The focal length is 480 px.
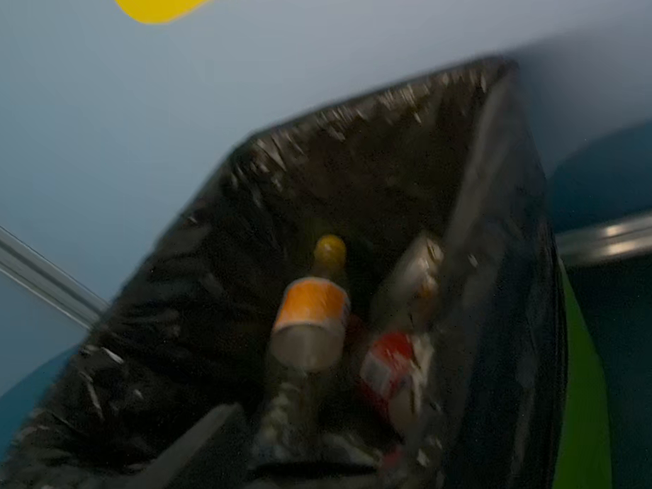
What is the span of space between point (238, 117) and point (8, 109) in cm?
27.8

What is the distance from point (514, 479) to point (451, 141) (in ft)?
0.789

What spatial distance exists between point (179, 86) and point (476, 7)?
339 mm

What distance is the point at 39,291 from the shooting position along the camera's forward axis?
91.2 centimetres

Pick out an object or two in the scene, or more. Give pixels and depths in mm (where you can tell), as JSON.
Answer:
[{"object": "orange label", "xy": [310, 312], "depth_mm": 438}, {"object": "lime-green bin", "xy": [586, 353]}]

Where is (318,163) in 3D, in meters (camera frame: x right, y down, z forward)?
(-0.004, -0.074, 0.469)

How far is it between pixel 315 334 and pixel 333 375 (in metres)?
0.035

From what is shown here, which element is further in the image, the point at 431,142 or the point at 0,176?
the point at 0,176

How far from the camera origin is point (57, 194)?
30.31 inches

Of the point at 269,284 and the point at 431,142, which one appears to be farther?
the point at 269,284

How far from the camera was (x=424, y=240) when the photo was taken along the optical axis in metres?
0.479

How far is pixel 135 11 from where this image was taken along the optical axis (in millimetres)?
519

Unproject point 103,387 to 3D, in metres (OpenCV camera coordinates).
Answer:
(-0.133, 0.081, 0.383)

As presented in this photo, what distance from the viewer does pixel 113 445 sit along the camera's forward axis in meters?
0.381

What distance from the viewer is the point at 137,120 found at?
0.627 meters

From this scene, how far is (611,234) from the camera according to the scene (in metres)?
0.500

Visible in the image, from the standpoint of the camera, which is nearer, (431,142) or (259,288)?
(431,142)

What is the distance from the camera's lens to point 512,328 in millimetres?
240
